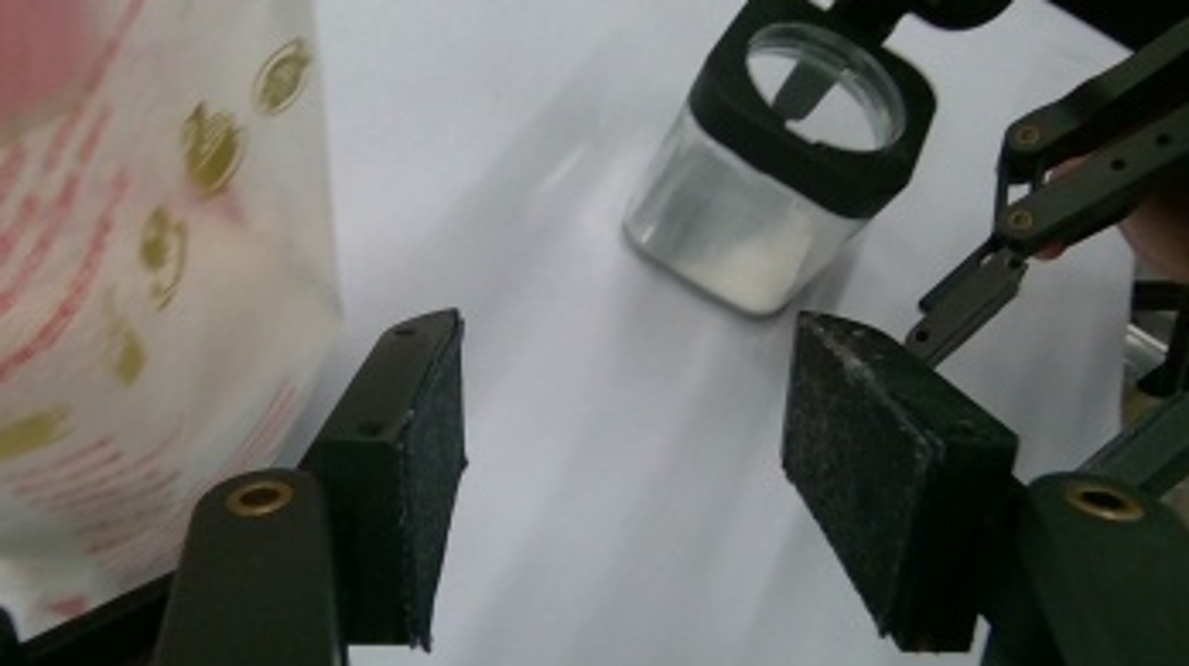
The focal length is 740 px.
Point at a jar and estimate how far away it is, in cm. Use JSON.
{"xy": [787, 169], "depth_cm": 22.5}
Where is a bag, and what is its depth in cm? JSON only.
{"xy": [66, 240], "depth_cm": 9.5}
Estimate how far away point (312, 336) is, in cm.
17.3
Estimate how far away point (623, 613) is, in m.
0.228
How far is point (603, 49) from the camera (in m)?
0.340
